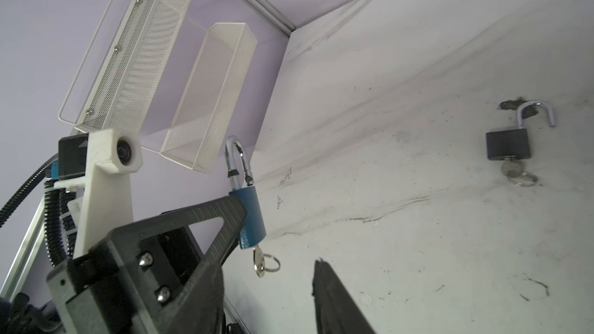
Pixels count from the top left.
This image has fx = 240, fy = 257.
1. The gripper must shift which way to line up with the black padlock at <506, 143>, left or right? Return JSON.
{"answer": "right"}
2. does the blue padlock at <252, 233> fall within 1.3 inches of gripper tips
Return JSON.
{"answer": false}
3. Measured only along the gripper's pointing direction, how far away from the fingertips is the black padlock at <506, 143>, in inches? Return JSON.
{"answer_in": 6.2}
